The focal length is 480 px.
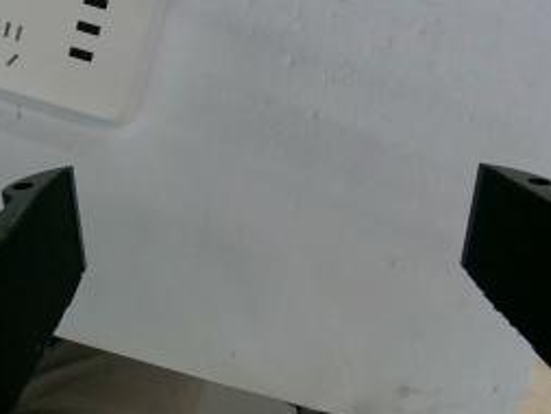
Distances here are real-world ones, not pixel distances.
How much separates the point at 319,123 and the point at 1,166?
187 millimetres

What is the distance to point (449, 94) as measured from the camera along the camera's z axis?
28.3cm

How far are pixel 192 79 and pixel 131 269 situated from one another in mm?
116

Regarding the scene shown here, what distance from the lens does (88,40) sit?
232mm

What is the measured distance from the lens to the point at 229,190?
27.5 centimetres

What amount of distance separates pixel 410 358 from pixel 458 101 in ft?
0.506

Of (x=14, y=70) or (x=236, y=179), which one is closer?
(x=14, y=70)

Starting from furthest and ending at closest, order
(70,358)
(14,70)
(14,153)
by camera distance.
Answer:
(70,358) → (14,153) → (14,70)

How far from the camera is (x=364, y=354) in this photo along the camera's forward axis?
292mm

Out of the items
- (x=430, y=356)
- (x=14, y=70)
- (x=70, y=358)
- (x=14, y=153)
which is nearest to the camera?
(x=14, y=70)

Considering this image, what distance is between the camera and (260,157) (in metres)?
0.275

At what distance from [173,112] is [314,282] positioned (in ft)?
0.425

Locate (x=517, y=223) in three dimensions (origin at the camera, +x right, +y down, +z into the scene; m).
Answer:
(0.045, 0.003, 0.095)

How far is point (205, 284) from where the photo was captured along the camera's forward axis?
0.279m

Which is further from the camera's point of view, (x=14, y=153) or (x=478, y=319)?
(x=478, y=319)

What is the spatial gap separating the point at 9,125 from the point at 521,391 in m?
0.343

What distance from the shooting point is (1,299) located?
0.226ft

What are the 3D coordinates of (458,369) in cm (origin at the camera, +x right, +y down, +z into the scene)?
(10.8, 9.7, 29.9)

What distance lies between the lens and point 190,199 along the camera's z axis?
27.3cm

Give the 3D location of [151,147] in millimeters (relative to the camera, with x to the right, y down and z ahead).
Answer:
(-72, -35, 268)

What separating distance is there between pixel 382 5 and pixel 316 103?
67mm

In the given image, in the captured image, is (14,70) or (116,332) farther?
(116,332)

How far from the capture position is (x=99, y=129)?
0.867ft
